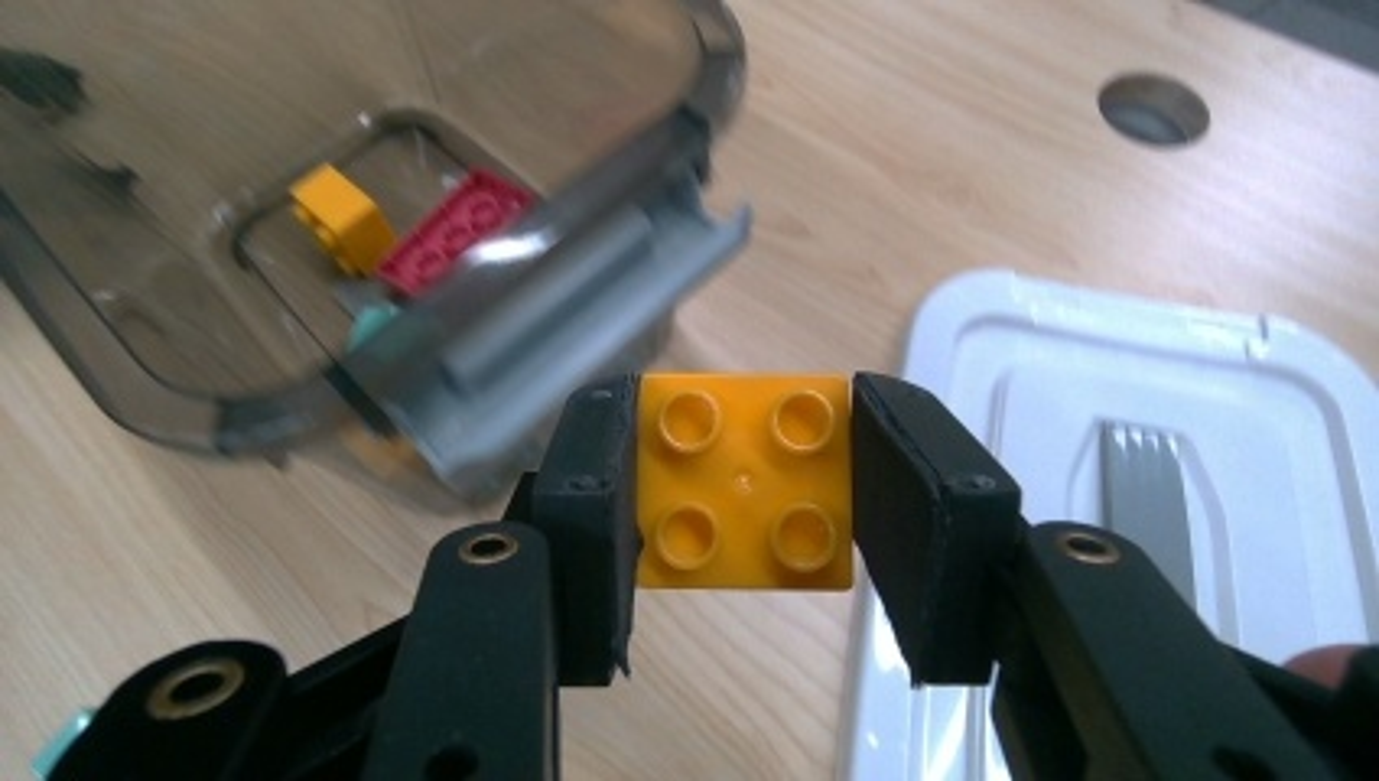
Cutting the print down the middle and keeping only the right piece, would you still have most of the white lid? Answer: yes
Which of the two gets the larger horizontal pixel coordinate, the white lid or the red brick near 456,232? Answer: the white lid
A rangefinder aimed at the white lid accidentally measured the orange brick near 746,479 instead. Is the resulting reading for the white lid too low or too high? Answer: too low
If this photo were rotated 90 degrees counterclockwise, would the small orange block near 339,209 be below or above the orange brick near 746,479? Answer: below
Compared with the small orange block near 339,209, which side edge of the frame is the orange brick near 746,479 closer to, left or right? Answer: right
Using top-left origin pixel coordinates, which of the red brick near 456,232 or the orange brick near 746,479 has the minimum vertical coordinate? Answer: the red brick
